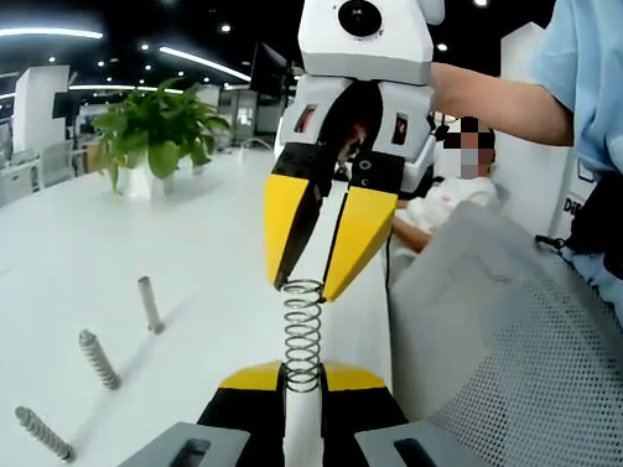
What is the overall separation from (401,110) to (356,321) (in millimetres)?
219

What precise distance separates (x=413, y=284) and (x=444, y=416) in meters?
0.165

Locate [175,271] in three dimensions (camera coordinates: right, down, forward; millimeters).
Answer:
(-177, 48, 306)

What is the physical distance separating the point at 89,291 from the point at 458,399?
0.408 meters

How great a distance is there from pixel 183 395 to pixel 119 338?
0.095 metres

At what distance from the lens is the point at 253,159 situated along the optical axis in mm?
1321

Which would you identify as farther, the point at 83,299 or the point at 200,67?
the point at 200,67

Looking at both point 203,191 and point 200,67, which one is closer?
point 203,191

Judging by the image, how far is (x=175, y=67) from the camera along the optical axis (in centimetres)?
427.0

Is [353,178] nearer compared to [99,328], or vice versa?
[353,178]

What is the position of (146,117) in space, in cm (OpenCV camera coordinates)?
(-36.1, -26.8, 45.9)

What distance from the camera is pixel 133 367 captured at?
16.3 cm

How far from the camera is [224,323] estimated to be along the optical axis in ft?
0.787

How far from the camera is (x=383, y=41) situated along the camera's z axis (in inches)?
4.27

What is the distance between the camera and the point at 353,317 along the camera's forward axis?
0.912 ft

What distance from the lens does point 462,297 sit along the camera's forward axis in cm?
21.9

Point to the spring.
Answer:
[304,332]

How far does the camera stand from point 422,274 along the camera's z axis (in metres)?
0.290
